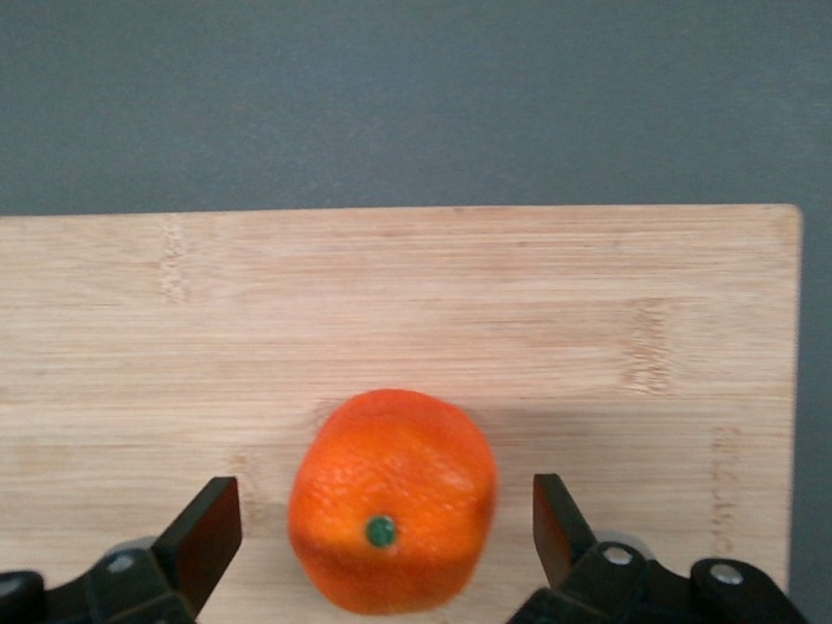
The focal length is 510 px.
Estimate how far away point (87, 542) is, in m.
0.203
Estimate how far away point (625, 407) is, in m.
0.192
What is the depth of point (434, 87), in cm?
20.0
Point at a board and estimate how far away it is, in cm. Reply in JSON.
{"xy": [614, 343], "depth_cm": 19.1}
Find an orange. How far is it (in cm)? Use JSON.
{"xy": [394, 497], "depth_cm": 14.2}
